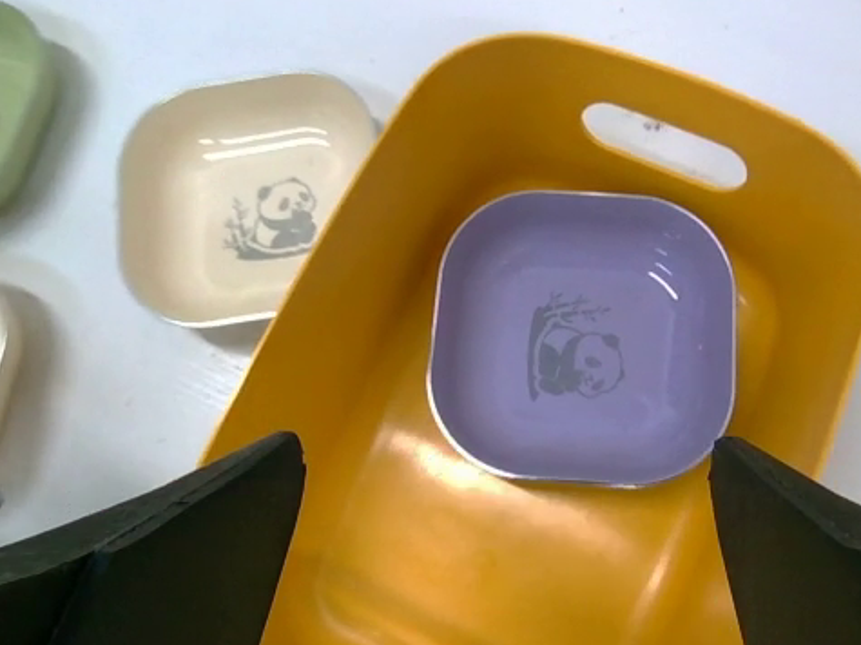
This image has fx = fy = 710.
If one sentence says the lilac plate at <584, 350> is not left of centre and another says the lilac plate at <584, 350> is not right of centre, which sentence is wrong, the second or the first?
A. the second B. the first
Answer: A. the second
If this photo were printed on thin paper and viewed from the back against a light, which side would the lilac plate at <584, 350> be on, left or right?
A. right B. left
Answer: B. left
Once the photo is flipped top to bottom, which side of the frame holds the cream plate at <238, 169>, left or right?
A. right B. left
Answer: B. left
If you stood opposite the camera facing the lens, which side is the cream plate at <238, 169> on, left or right?
A. right B. left
Answer: A. right
